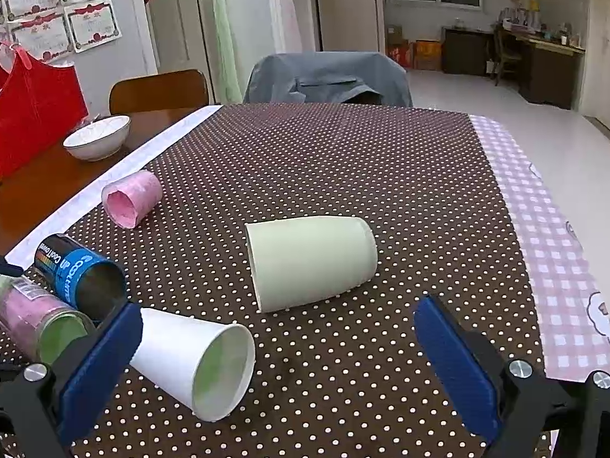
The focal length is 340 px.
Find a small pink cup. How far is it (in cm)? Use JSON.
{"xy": [134, 195], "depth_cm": 41.4}
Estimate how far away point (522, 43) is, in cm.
277.7
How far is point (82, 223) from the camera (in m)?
0.459
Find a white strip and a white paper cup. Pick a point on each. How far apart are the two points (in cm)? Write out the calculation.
White strip: at (88, 198), depth: about 52.2 cm
White paper cup: at (302, 260), depth: about 26.4 cm
Offset across the image: about 35.0 cm
Depth offset = 52.2 - 26.4 = 25.8 cm
Distance = sqrt(offset across the image^2 + depth offset^2) = sqrt(35.0^2 + 25.8^2) = 43.5 cm
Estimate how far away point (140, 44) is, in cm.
142.6
